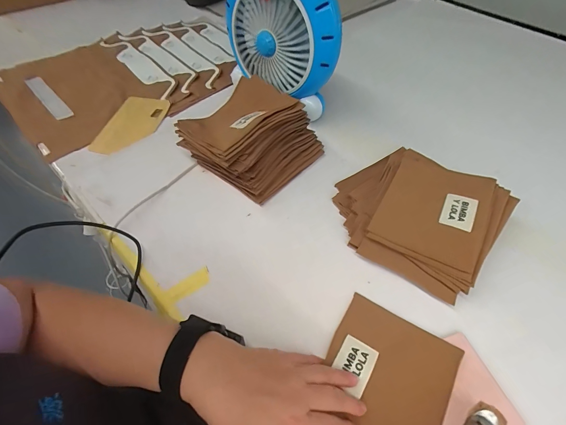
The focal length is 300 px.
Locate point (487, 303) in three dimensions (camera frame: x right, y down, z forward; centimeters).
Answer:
(26.2, 11.6, 38.7)

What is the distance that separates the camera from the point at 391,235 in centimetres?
41.6

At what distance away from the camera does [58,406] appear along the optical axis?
217 mm

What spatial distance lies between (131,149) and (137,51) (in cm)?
38.9

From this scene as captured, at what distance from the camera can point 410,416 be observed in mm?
323

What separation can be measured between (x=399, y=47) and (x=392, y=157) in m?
0.782

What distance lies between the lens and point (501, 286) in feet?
1.298

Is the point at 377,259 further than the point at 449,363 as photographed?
Yes

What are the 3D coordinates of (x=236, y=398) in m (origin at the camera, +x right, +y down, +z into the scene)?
(-0.039, 0.157, 0.255)

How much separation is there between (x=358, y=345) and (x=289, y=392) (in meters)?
0.123

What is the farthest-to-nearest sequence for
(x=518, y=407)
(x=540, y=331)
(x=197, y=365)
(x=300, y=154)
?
(x=300, y=154)
(x=540, y=331)
(x=518, y=407)
(x=197, y=365)

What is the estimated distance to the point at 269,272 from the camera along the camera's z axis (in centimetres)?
43.7

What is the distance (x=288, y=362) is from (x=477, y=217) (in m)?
0.323

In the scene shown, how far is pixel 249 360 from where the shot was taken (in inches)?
10.89

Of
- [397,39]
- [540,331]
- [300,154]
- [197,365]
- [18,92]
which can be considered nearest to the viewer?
[197,365]

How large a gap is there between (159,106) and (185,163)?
0.224 meters

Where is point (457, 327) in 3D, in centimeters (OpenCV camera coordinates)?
(21.8, 14.4, 37.9)

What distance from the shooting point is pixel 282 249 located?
0.457 meters

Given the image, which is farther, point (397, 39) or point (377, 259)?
point (397, 39)

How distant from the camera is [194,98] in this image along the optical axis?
27.55 inches

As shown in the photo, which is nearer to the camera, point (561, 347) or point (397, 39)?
point (561, 347)

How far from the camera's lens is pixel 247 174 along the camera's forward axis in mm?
474

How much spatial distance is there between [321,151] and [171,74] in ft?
1.533
